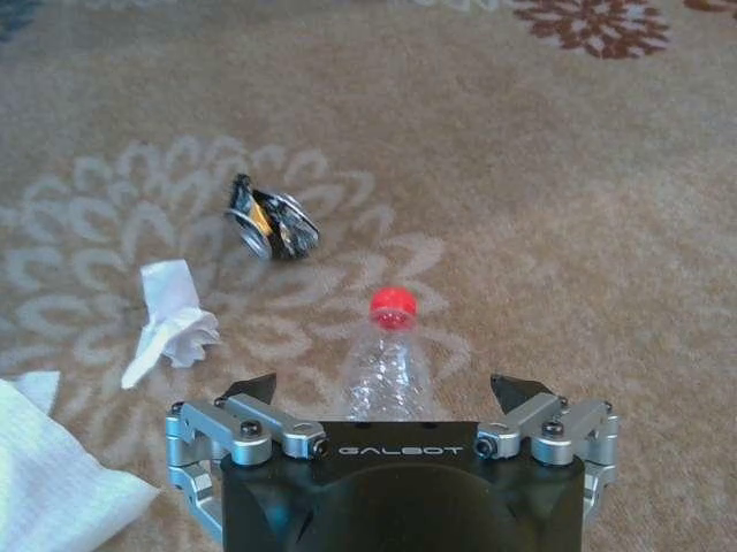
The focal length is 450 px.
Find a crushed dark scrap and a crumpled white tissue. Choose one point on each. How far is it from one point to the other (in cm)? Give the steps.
Crushed dark scrap: pixel (273, 222), depth ≈ 33.9 cm
Crumpled white tissue: pixel (171, 323), depth ≈ 29.8 cm
Difference in the image plane ≈ 9.4 cm
Depth difference = 33.9 - 29.8 = 4.1 cm
Total distance = √(difference in the image plane² + depth difference²) = √(9.4² + 4.1²) = 10.3 cm
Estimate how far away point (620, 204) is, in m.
0.423
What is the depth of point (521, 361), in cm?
33.1
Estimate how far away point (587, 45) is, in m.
0.584
